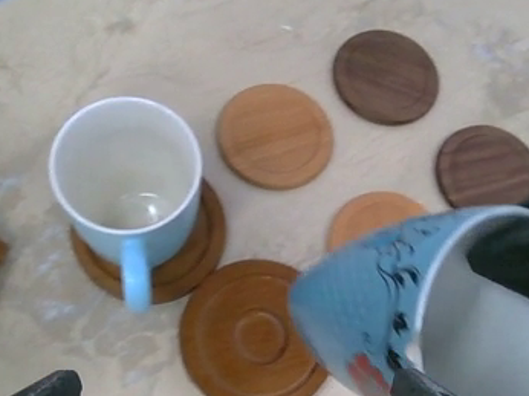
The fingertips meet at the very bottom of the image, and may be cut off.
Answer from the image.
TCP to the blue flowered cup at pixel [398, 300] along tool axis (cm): 3.9
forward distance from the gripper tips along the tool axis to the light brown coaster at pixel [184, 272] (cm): 20.5
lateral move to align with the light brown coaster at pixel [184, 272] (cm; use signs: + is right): -4.9
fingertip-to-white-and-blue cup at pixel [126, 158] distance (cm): 27.0
